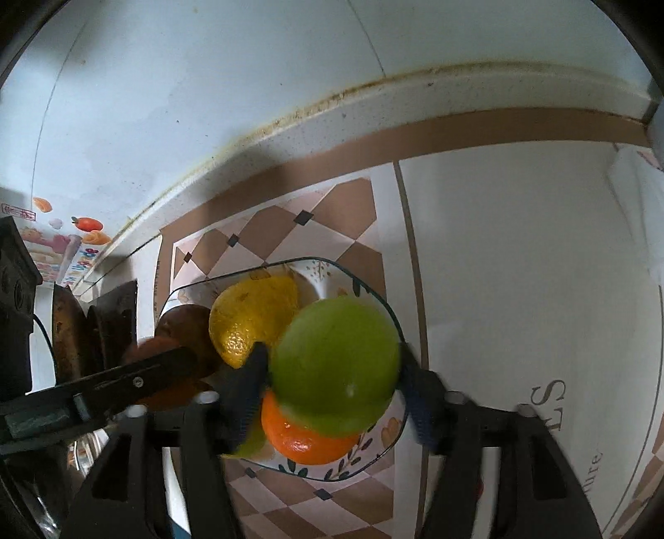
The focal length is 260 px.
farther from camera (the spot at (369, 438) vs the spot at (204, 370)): The spot at (204, 370)
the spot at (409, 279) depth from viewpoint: 16 centimeters
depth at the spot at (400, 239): 17 centimeters
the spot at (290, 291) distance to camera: 16 centimeters
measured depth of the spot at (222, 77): 13 centimeters
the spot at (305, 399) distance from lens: 8 centimeters
